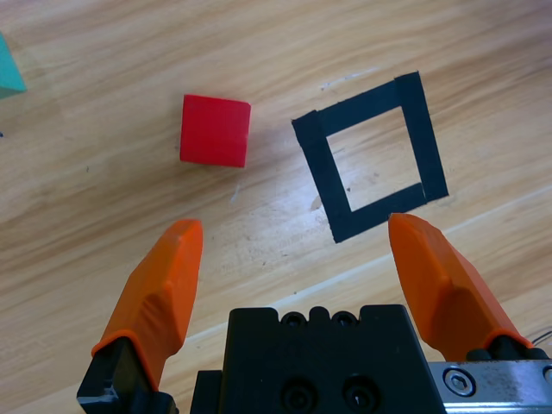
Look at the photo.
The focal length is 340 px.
I'd like to know the distance between the red cube at (x=216, y=129) and the surface at (x=109, y=61). No need to be exact.
94 mm
From the viewpoint of this shot, is the red cube at (x=216, y=129) under 300 mm away? Return a boolean.
true
Say whether the surface at (x=425, y=187) is located less than 200 mm from the camera that shot this. Return a boolean.
false
What's the depth of the surface at (x=276, y=247) in this frame? No need to be exact.
269 mm
What's the distance from my viewpoint to the surface at (x=419, y=136)? No need to be exact.
263 mm
What's the camera depth reading for the surface at (x=213, y=242)? No need to be exact.
262 mm
Is it more than 160 mm from the camera to the surface at (x=109, y=61)? Return a boolean.
true
